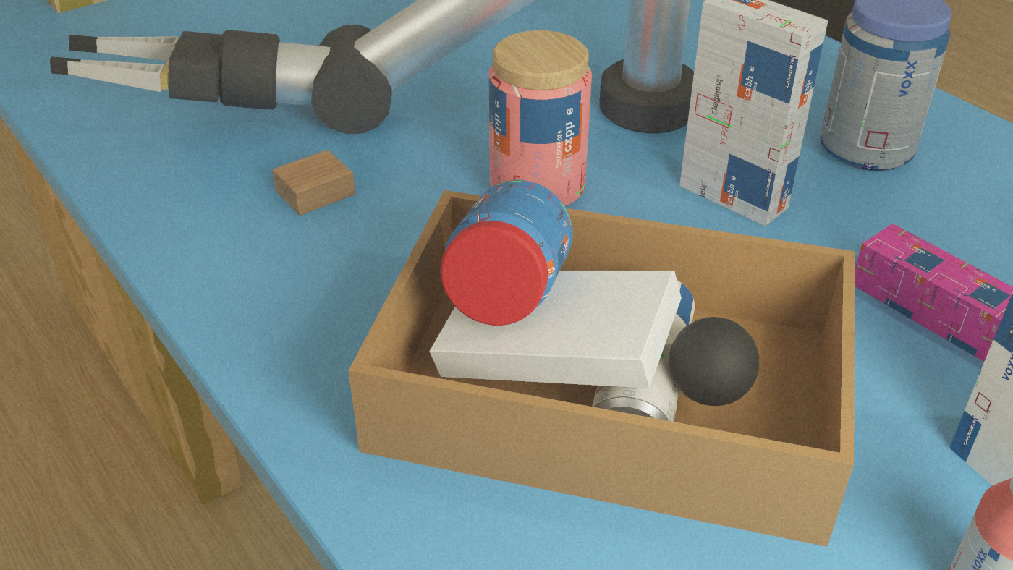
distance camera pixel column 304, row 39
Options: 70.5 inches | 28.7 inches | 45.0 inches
45.0 inches
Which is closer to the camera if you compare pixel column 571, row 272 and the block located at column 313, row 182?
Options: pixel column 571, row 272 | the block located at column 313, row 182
pixel column 571, row 272
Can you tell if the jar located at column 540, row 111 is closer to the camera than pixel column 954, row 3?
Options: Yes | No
Yes
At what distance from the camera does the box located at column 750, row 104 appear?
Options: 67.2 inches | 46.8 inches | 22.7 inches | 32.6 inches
32.6 inches
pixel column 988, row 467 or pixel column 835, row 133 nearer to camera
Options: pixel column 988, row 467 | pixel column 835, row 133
pixel column 988, row 467
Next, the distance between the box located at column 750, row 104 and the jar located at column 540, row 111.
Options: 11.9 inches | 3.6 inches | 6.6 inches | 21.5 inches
6.6 inches
